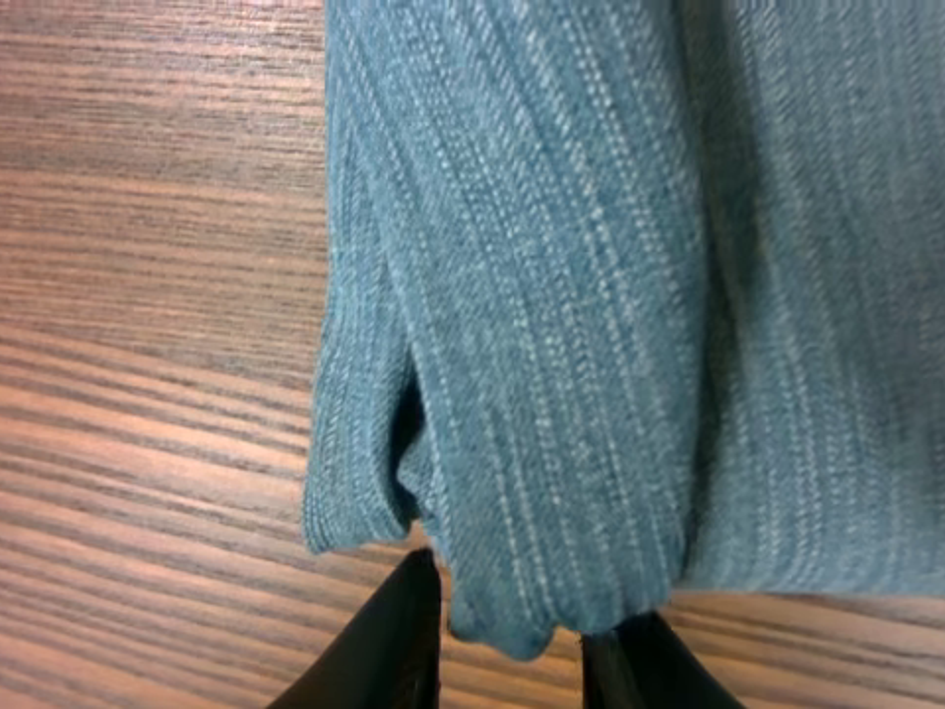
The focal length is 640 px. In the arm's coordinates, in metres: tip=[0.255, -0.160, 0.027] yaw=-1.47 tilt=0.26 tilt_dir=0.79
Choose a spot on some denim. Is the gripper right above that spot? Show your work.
Denim: at (731, 341)
Going straight down, the gripper lands at: (509, 582)
Gap right in the picture ≈ 0.031 m
Gap up in the picture ≈ 0.035 m
Picture right, in the arm's axes = (cos(yaw), sin(yaw)) = (cos(-1.47), sin(-1.47)) = (0.101, -0.995)
Picture up, in the arm's axes = (-sin(yaw), cos(yaw)) = (0.995, 0.101)
Move = gap right · picture right + gap up · picture up = 0.031 · (0.101, -0.995) + 0.035 · (0.995, 0.101) = (0.038, -0.027) m
New position = tip + move = (0.255, -0.160) + (0.038, -0.027) = (0.293, -0.187) m
Length of the move = √(0.038² + (-0.027)²) = 0.047 m
Lined up (within 0.02 m)? 0.047 ≥ 0.02, so no
